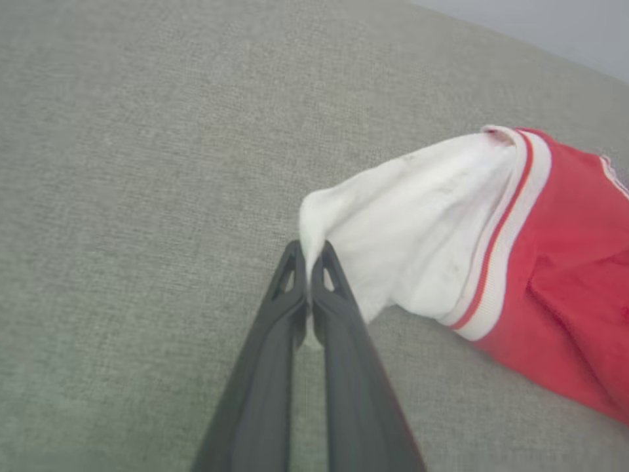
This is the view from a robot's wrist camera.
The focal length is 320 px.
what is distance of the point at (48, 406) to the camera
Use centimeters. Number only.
12.5
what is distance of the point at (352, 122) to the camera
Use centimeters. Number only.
20.2
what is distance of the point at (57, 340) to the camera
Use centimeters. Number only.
13.3
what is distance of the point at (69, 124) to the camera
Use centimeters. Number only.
17.0
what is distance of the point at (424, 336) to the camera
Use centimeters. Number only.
15.5
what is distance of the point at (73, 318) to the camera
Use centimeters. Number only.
13.6
